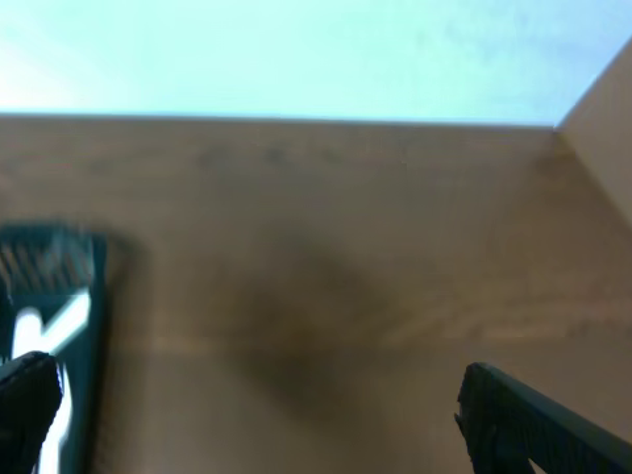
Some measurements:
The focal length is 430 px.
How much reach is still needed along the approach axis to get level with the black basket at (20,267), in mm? 268 millimetres
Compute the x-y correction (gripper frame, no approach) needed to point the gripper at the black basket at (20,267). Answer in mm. 217 millimetres left; 117 millimetres down
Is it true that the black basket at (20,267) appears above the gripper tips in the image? yes
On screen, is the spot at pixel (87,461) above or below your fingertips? below
